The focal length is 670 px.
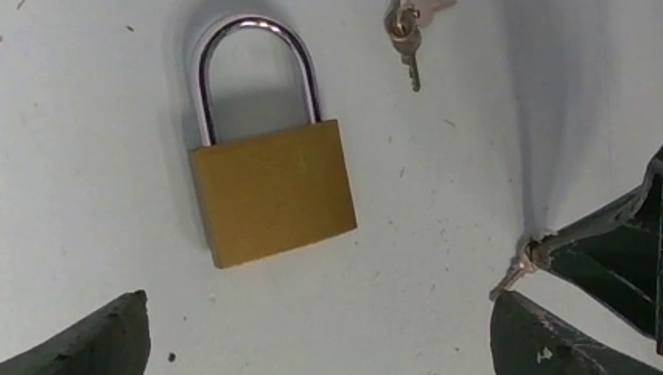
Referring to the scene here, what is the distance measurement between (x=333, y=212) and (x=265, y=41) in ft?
0.259

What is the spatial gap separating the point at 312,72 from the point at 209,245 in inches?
3.47

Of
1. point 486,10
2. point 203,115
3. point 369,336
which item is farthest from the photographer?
point 486,10

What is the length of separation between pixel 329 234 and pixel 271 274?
0.032m

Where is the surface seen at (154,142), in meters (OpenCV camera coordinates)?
(-0.071, -0.018, 0.269)

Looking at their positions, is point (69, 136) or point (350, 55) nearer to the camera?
point (69, 136)

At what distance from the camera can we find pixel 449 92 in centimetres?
33.9

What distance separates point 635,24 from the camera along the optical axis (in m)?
0.404

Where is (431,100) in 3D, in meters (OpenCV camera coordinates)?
(0.049, -0.043, 0.334)

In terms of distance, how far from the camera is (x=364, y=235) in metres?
0.320

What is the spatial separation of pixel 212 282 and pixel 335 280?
0.060 m

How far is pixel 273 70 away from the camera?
292mm

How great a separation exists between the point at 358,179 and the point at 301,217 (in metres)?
0.044

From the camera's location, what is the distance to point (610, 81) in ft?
1.298

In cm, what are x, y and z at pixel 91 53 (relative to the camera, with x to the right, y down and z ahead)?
(-9.2, -5.1, 25.6)

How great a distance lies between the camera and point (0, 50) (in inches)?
9.49

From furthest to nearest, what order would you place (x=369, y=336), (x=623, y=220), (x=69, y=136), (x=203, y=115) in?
(x=369, y=336), (x=623, y=220), (x=203, y=115), (x=69, y=136)

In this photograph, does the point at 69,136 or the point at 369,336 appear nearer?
the point at 69,136

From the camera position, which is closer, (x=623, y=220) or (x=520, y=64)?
(x=623, y=220)

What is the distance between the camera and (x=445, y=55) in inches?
13.27

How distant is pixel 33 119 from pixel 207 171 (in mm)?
67

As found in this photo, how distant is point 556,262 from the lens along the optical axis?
356 millimetres

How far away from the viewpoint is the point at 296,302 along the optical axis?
0.304m
